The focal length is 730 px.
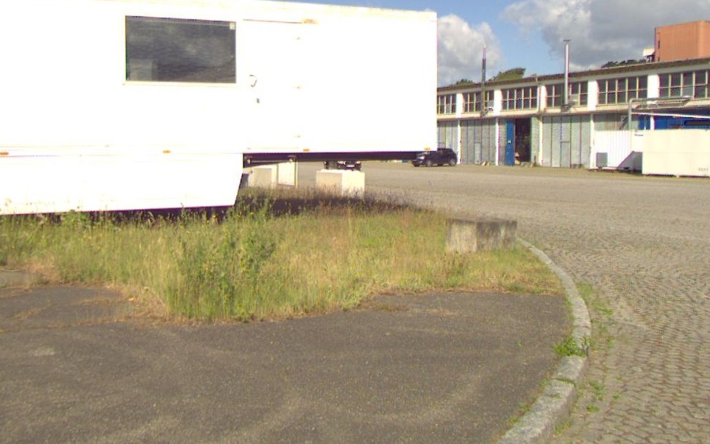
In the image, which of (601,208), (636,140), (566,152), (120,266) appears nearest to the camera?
(120,266)

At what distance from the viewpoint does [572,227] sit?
1530cm

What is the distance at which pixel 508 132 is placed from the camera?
67.2m

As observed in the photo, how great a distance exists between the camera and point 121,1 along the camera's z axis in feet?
34.6

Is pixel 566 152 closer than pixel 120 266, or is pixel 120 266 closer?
pixel 120 266

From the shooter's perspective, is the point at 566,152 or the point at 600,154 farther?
the point at 566,152

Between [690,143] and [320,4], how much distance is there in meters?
38.4

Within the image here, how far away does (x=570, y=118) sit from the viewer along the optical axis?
6180 centimetres

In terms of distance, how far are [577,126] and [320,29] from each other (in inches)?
2063

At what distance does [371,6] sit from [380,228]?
12.3 feet

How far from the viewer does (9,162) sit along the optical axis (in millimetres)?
9922

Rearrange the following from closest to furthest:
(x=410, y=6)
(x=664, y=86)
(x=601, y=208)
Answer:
1. (x=410, y=6)
2. (x=601, y=208)
3. (x=664, y=86)

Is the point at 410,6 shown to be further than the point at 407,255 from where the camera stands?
Yes

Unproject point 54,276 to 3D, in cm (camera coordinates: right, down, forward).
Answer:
(-318, 58, 741)

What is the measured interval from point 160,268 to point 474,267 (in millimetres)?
3704

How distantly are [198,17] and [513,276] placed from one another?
20.1 feet

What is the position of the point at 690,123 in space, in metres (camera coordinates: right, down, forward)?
(22.20, -6.55, 53.77)

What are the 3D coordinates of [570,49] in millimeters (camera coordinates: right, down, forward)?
(16524, -13041, 60139)

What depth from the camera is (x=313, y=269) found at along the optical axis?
25.1ft

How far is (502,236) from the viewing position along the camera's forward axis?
10.6 metres

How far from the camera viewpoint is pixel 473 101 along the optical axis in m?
70.6

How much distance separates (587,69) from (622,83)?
9.55 ft

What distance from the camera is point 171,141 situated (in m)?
11.2
